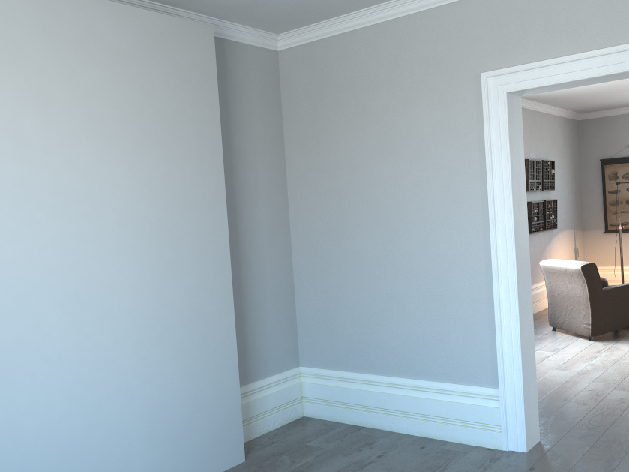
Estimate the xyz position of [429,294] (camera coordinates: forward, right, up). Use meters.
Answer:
(4.19, 0.72, -0.37)

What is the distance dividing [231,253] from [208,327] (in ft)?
2.29

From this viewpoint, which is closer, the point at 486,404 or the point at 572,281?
the point at 486,404

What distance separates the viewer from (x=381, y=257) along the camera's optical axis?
439 centimetres

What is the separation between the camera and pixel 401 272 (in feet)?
14.1

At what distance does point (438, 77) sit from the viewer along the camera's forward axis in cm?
406

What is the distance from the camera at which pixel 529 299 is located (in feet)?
13.1

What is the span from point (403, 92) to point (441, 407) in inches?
77.8

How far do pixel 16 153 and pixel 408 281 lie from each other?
245cm

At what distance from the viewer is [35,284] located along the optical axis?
296 centimetres

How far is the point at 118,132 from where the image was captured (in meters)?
3.35

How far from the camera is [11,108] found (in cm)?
291

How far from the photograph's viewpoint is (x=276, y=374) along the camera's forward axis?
467 cm

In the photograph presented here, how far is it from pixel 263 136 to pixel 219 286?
128 cm

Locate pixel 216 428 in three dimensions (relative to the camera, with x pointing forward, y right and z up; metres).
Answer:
(3.81, -0.57, -1.11)

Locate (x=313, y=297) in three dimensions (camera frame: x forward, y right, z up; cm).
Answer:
(475, -1, -44)

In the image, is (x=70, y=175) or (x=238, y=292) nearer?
(x=70, y=175)

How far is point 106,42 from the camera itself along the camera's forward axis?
130 inches

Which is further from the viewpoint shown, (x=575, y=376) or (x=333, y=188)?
(x=575, y=376)

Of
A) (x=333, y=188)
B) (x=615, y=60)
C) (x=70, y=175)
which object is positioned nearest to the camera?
(x=70, y=175)

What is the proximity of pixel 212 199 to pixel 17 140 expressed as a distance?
120 cm

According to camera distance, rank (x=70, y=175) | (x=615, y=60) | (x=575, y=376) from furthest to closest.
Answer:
(x=575, y=376), (x=615, y=60), (x=70, y=175)

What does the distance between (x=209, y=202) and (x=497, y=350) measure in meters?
1.88
